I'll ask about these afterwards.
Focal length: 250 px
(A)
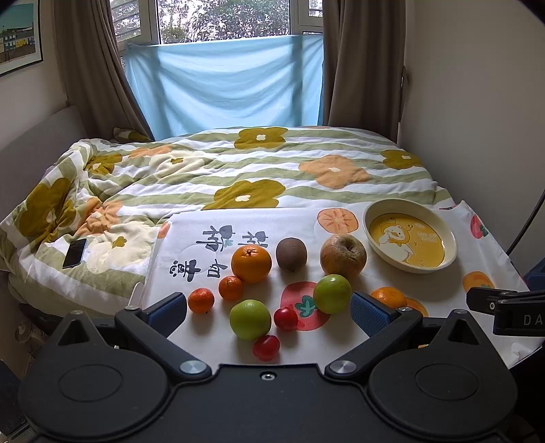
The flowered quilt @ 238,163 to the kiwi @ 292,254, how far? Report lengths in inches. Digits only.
30.7

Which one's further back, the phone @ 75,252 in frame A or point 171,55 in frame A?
point 171,55 in frame A

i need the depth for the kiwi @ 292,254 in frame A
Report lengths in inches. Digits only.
15.1

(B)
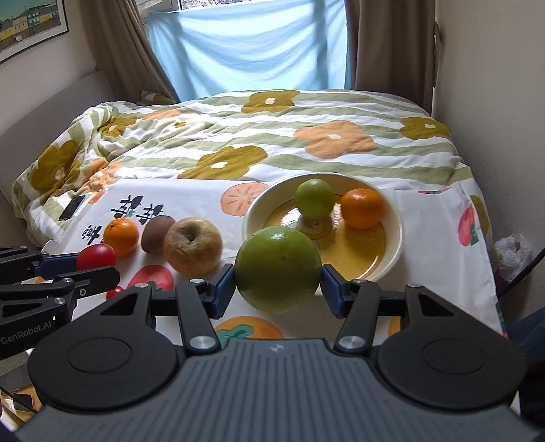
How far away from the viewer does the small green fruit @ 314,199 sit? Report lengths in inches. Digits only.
12.4

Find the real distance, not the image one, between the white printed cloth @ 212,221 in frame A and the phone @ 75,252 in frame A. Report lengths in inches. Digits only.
22.9

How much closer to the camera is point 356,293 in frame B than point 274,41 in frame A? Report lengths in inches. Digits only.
44.8

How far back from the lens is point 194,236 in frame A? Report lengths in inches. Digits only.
18.3

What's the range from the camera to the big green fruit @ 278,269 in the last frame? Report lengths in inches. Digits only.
4.6

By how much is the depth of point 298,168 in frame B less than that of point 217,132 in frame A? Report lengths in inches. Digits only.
22.1

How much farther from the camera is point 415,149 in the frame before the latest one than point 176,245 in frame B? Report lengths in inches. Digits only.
39.4

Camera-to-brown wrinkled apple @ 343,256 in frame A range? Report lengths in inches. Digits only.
13.4

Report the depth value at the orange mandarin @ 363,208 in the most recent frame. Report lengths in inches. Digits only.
11.6

